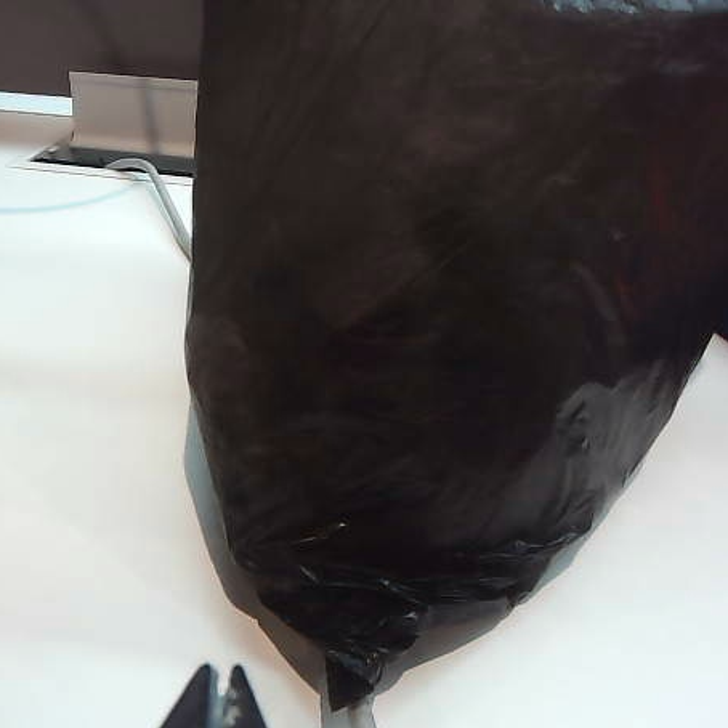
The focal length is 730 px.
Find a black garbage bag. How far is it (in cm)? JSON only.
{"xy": [483, 215], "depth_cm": 20.8}
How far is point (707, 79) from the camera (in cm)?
21.6
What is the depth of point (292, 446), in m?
0.227
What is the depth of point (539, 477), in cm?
23.2
